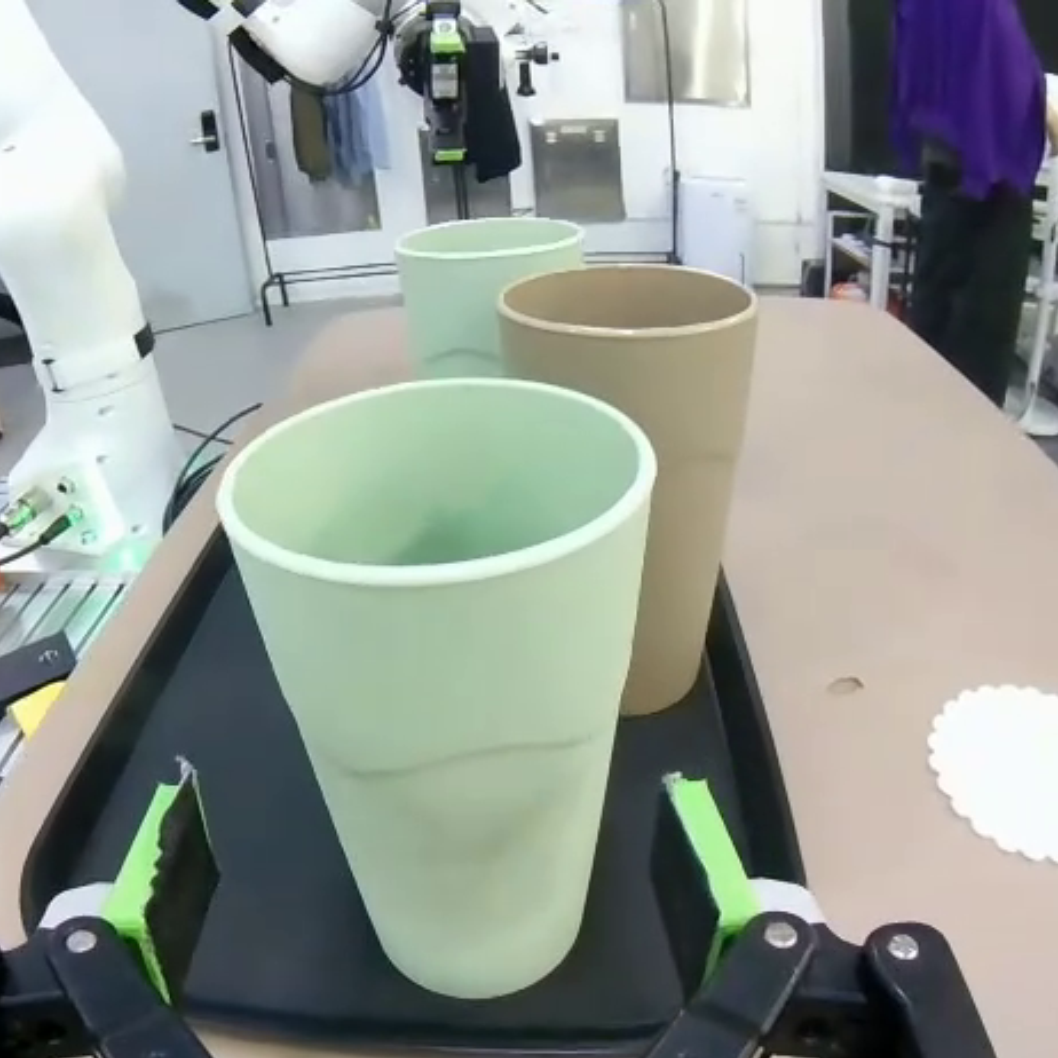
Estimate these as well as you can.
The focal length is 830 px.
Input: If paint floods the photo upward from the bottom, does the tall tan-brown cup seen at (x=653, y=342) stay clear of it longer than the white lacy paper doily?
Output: yes
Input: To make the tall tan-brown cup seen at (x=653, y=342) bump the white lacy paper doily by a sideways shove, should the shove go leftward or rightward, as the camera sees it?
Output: rightward
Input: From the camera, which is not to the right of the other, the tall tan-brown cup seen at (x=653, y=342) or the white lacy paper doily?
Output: the tall tan-brown cup
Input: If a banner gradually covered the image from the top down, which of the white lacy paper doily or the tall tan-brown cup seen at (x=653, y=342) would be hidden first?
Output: the tall tan-brown cup
